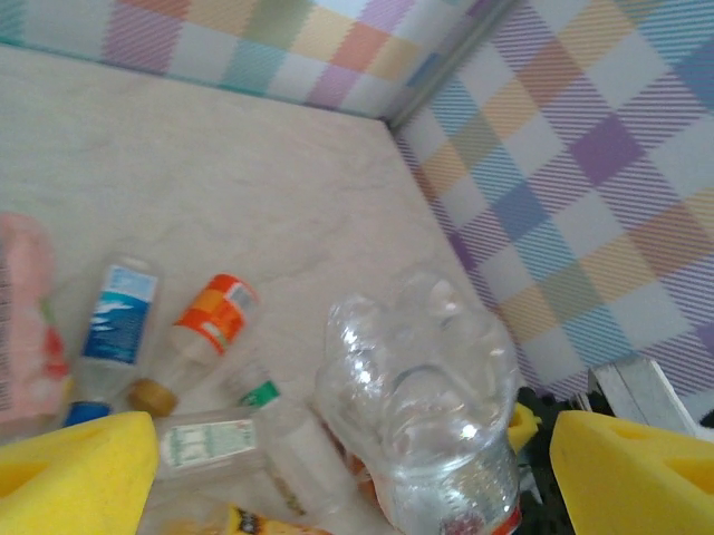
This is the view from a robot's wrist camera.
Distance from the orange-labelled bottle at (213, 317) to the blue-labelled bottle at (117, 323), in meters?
0.084 meters
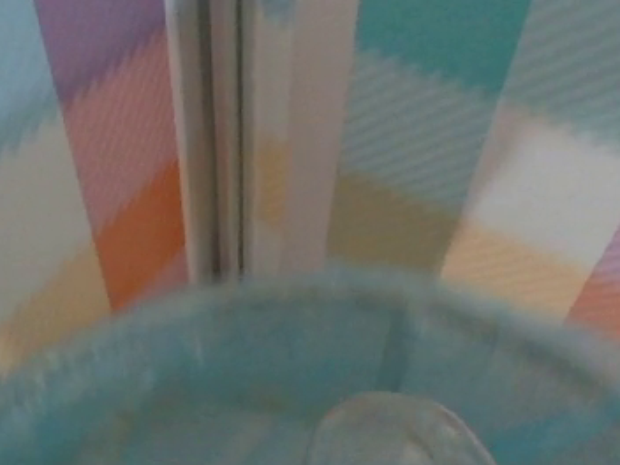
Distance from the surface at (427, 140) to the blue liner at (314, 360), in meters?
0.212 meters
